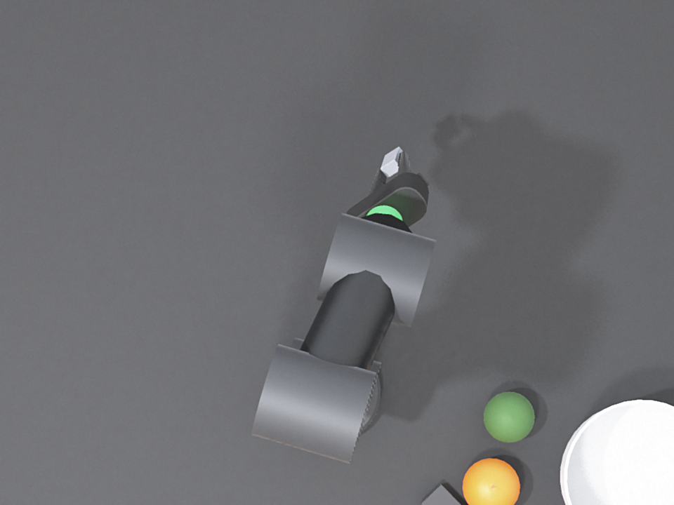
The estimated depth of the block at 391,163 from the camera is 3.14 m.
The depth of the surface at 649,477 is 3.31 m.
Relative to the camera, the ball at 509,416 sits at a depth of 3.25 m.
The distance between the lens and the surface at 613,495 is 3.31 m.
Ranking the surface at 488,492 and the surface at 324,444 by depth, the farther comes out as the surface at 488,492.
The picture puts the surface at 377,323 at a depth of 2.82 m.
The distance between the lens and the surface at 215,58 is 3.36 m.
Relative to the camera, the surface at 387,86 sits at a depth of 3.35 m.
